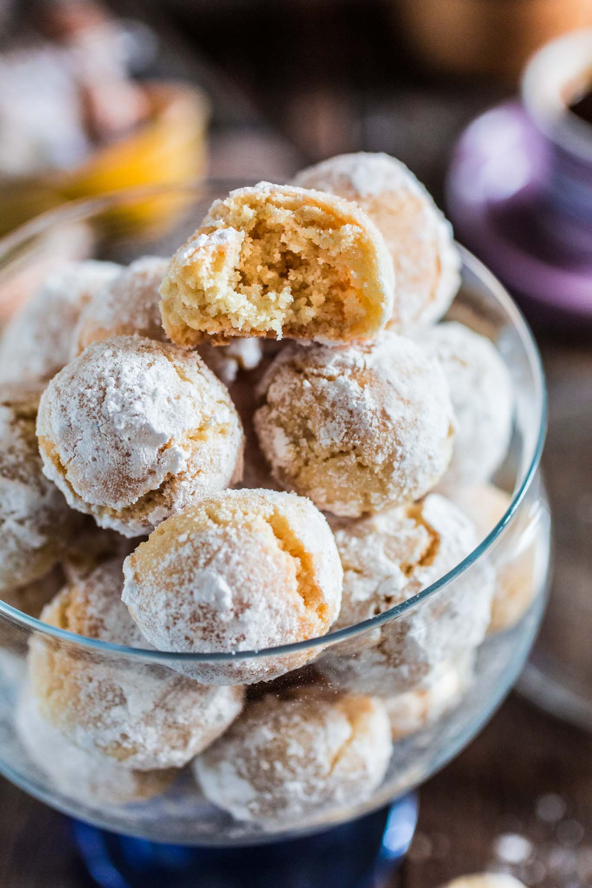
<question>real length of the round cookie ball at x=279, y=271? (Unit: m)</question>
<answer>0.039 m</answer>
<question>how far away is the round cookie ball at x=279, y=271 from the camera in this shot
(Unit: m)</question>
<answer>0.225 m</answer>
